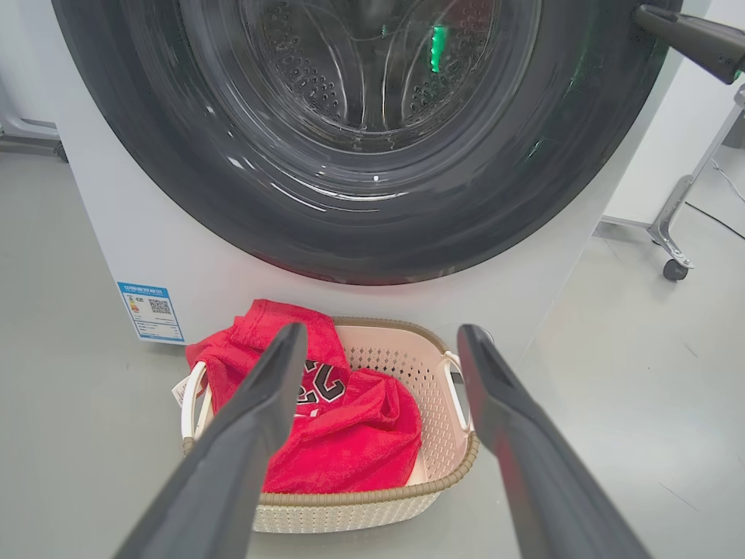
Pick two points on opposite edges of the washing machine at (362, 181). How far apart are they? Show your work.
Physical span ≈ 59.2 cm
Edge pixels: (76, 181), (618, 181)
Span in the image = 618 - 76 = 542 px
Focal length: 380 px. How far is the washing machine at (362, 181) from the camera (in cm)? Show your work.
Distance = focal length × physical span / span in the image = 380 × 59.2 / 542 = 41.5 cm
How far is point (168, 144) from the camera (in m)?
0.356
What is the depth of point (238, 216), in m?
0.396
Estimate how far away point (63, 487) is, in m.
0.424
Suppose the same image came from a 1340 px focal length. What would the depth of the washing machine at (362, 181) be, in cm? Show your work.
Distance = focal length × physical span / span in the image = 1340 × 59.2 / 542 = 146.4 cm
